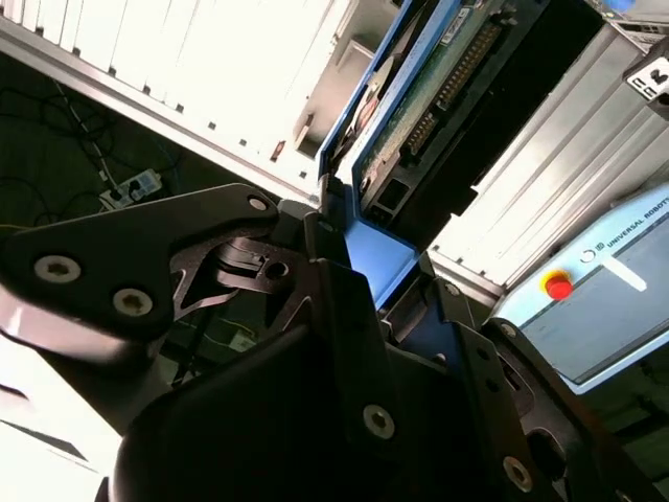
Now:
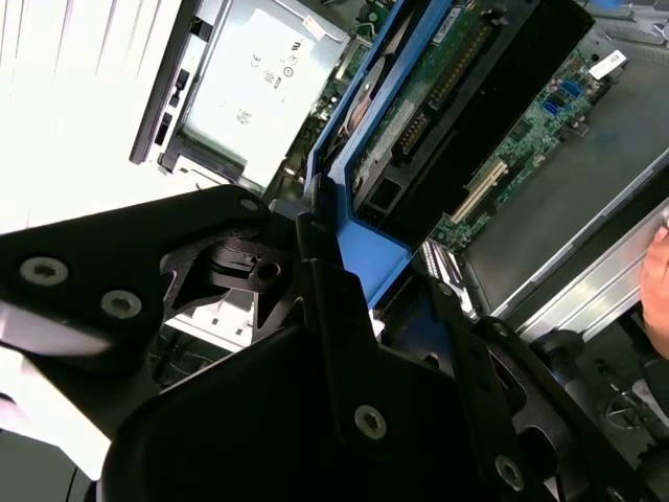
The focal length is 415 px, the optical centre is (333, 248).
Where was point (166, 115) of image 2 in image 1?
out of view
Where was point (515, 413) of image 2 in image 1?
on the gripper
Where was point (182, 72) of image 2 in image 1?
out of view
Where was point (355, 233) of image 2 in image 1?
moved
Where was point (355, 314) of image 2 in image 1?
on the gripper
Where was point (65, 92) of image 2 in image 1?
out of view
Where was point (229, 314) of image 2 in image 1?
hidden
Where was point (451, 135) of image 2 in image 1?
moved
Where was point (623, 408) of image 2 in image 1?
out of view
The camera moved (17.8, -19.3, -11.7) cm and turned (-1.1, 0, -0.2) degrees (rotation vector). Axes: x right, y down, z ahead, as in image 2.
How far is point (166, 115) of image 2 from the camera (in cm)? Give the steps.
Same point in image 1: out of view, so can't triangulate
Depth ≈ 29.2 cm
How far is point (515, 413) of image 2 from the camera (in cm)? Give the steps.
Same point in image 1: it moves with the camera, so can't triangulate
Depth ≈ 10.7 cm
